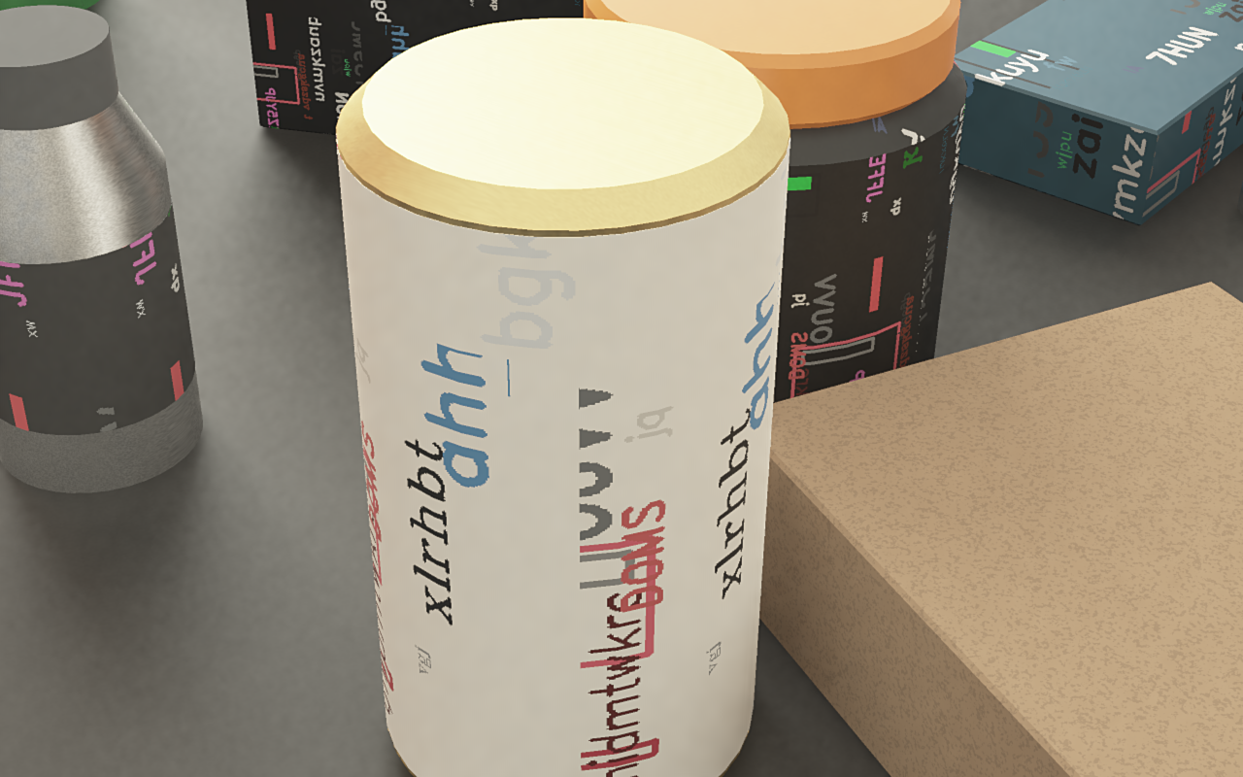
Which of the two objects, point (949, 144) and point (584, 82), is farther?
point (949, 144)

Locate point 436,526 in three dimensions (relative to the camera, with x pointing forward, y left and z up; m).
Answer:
(0.277, 0.028, -0.021)

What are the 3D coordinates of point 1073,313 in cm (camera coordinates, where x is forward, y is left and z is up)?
(45.3, -11.1, 1.8)

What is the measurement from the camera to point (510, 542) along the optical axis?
10.71 inches

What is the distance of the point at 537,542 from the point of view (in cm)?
27.1

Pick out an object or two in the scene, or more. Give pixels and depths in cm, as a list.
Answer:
- can (565, 392): 25.6 cm

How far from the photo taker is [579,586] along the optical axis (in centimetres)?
27.6

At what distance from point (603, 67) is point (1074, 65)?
26.9cm

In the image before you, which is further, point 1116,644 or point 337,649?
point 337,649

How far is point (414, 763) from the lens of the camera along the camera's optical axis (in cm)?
31.4

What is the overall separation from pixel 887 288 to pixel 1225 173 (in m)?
0.194

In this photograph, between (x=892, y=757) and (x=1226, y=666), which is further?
(x=892, y=757)

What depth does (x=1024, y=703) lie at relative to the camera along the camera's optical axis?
28.1cm

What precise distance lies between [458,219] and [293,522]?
15.3 centimetres

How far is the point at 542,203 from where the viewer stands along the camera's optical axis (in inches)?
9.56

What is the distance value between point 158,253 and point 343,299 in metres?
0.086

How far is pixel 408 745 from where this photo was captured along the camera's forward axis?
1.026 feet

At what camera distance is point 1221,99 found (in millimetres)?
502
